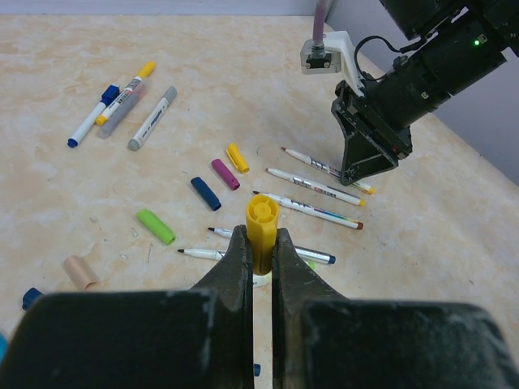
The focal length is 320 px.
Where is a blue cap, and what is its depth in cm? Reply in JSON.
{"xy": [204, 190], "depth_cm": 33.5}
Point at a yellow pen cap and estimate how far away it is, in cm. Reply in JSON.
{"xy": [144, 72], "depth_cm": 42.6}
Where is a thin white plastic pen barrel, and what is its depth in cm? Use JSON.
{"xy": [138, 141], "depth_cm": 34.8}
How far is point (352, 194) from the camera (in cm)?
41.3
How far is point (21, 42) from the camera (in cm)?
40.4
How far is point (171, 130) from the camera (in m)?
0.39
